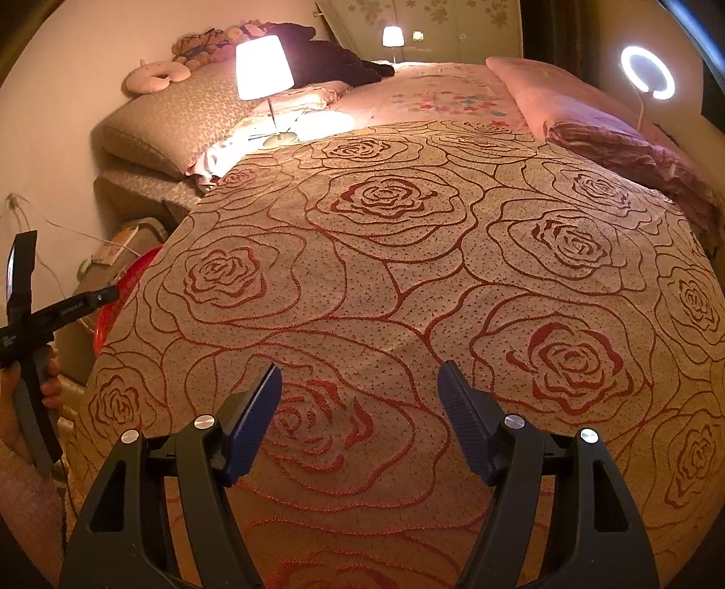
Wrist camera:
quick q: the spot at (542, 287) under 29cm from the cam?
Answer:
Yep.
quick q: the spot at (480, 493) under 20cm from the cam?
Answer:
Yep.
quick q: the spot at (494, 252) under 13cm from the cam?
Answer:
Nope.
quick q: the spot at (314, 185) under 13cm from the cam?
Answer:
Nope.
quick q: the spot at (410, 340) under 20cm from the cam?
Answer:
Yep.
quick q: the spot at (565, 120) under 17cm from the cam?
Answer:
Nope.
